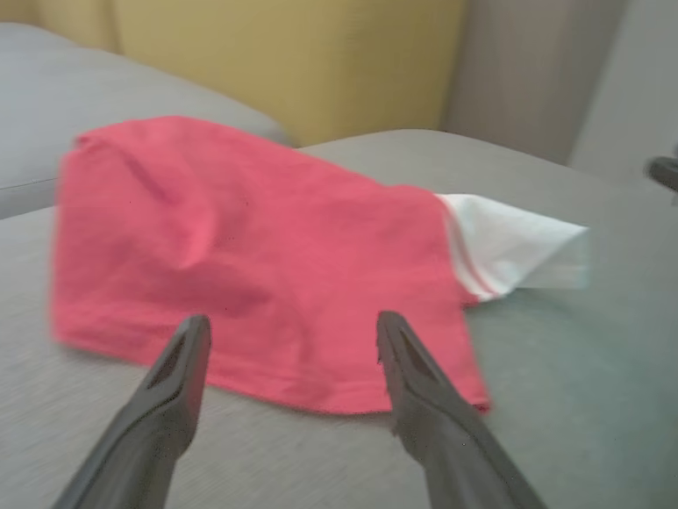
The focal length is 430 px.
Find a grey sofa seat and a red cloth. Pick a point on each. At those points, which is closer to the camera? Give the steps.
Grey sofa seat: at (12, 89), depth ≈ 86.0 cm
Red cloth: at (218, 225), depth ≈ 23.9 cm
Compare the depths: 23.9 < 86.0
Closer to the camera: red cloth
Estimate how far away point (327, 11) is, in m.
0.699
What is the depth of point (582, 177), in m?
0.547
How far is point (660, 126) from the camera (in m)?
0.815
